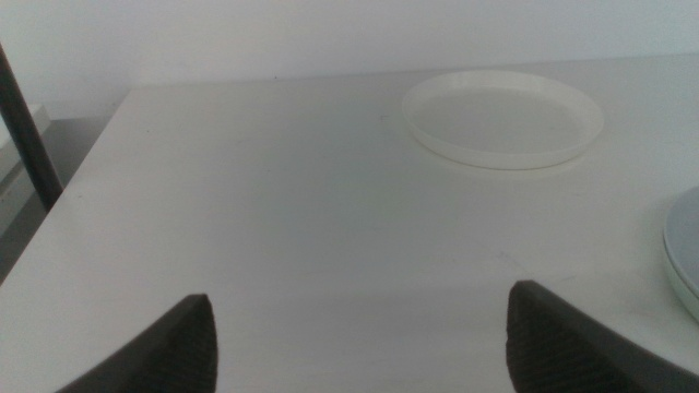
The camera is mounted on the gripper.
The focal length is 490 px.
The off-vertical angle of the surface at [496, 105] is 89°.
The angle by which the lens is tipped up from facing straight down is 55°.
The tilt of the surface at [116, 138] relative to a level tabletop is 0°.
